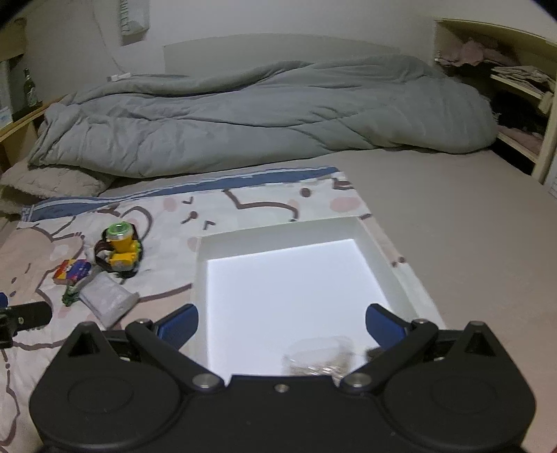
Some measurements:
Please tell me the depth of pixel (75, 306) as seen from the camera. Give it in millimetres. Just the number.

348

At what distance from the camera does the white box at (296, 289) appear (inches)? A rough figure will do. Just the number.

15

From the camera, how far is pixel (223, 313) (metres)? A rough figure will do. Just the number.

0.36

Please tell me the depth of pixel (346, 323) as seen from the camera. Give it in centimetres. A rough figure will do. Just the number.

34

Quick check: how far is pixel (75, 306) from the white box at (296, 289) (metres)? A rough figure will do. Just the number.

0.40

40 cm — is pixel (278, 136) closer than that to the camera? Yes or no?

No.

